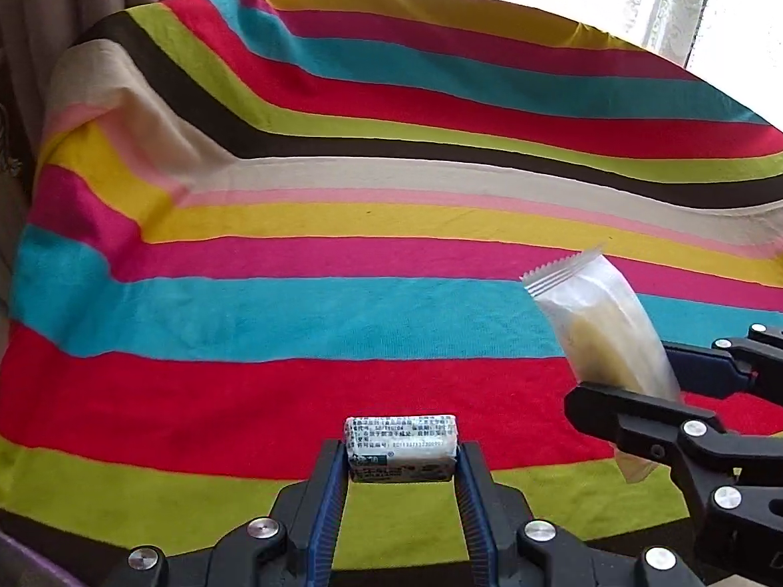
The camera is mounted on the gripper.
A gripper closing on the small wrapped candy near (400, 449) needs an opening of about 0.019m.
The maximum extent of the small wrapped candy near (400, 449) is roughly 0.031m.
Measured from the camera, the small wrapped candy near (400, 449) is 0.110m away.
